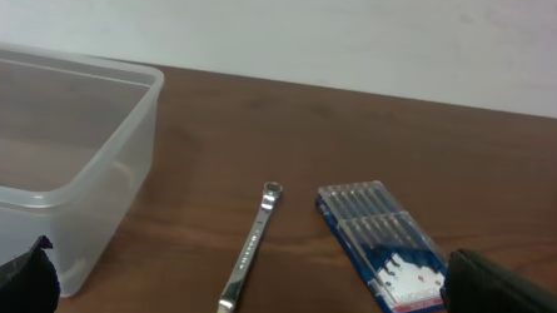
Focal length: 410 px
Query: After a pan to centre the container at (1, 130) that stops halfway, on which side of centre does the container at (1, 130) remain, left or right?
Options: right | left
Result: left
Query: Suppose a robot must pull the container at (1, 130), not push it, so it lines up with the image centre. Which side of the container at (1, 130) should the gripper hold, left or right?
Options: left | right
Result: right
